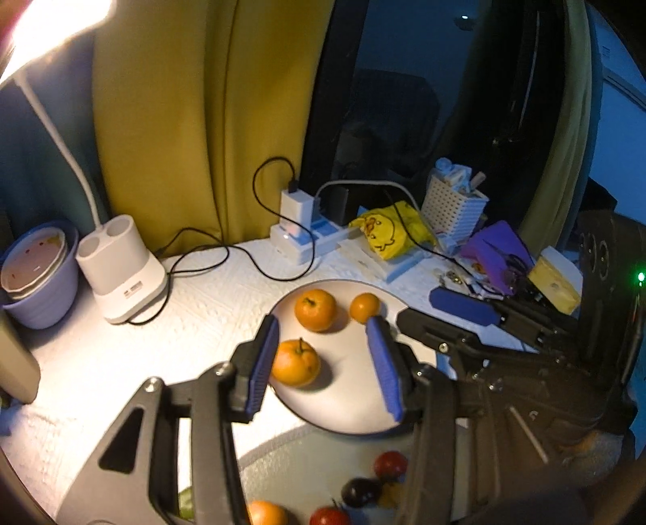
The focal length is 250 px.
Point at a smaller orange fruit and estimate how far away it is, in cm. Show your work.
Location: (366, 305)
Edge pixels: (351, 316), (378, 298)
Size in pixels = √((378 − 351)² + (316 − 298)²) = 32 px
Physical size ≈ 3.6 cm
Depth = focal length × physical size ÷ size in pixels = 250 × 3.6 ÷ 32 = 28.1 cm
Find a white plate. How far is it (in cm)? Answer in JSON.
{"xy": [344, 402], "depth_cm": 20.1}
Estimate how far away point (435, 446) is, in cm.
4.4
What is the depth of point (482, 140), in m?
0.75
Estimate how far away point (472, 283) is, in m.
0.35
